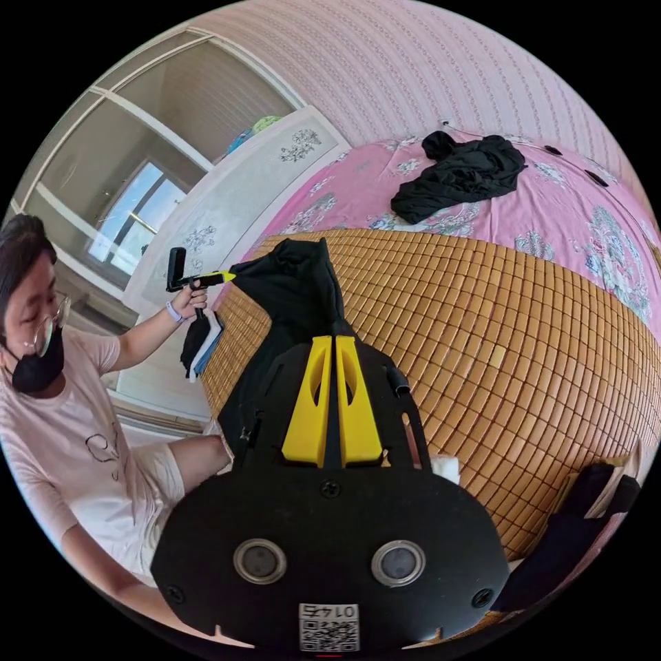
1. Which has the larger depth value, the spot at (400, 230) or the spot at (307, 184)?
the spot at (307, 184)
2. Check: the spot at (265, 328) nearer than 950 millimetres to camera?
yes
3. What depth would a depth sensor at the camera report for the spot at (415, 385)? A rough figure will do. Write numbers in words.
three hundred eleven millimetres
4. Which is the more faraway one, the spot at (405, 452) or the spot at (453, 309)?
the spot at (453, 309)
